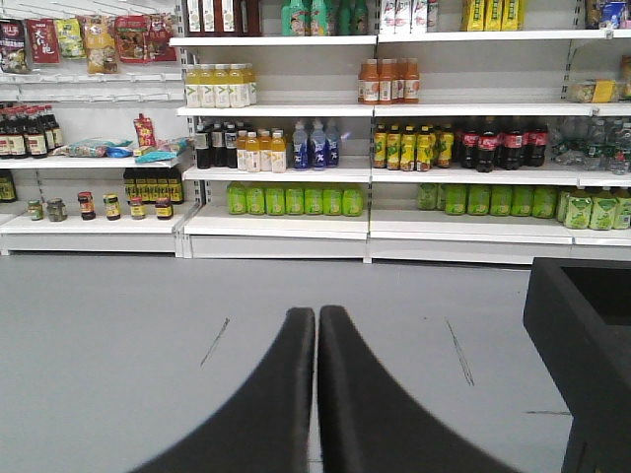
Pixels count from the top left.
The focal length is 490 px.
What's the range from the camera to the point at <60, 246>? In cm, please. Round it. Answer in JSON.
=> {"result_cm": 239}
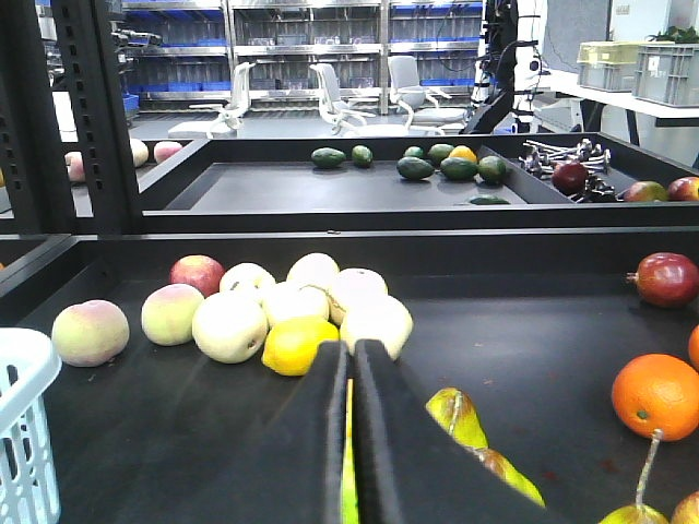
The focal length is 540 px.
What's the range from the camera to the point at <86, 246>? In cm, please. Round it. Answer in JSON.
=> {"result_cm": 85}
